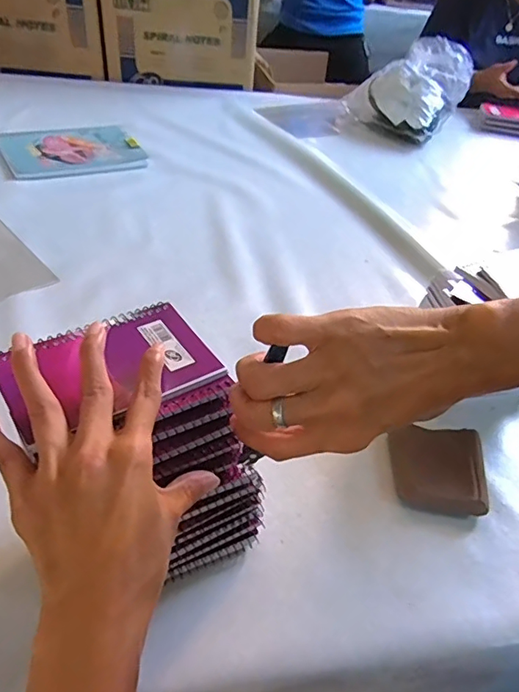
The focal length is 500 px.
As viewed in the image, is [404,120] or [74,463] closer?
[74,463]

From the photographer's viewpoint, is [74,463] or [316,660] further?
[316,660]

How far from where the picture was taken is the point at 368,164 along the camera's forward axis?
1.037 metres

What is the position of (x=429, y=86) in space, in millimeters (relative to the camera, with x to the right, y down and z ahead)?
(369, -561, 1128)

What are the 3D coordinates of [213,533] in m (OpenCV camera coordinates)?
(-0.033, 0.137, 0.360)

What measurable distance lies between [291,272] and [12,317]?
35.8cm

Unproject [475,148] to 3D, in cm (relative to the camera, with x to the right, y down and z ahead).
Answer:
(51.0, -46.2, 121.1)

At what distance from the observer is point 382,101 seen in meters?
1.151

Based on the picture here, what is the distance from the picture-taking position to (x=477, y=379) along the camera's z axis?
10.08 inches

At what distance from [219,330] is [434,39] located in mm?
1010

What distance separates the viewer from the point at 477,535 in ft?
1.388

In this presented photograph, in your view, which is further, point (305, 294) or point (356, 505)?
point (305, 294)

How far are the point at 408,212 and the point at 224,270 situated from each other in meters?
0.391

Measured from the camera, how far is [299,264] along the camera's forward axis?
0.736 meters

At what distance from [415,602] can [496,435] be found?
0.704 ft

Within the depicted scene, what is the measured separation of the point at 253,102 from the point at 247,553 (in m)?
1.120

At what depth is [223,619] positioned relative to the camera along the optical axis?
1.144 ft

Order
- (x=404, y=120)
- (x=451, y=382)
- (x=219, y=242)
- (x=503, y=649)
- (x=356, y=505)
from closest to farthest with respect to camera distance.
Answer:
(x=451, y=382)
(x=503, y=649)
(x=356, y=505)
(x=219, y=242)
(x=404, y=120)

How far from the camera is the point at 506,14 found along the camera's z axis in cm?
150.6

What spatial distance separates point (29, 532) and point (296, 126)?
1131mm

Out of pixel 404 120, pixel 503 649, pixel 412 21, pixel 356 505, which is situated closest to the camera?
pixel 503 649

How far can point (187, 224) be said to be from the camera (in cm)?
77.7

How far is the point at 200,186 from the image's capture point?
0.880 meters
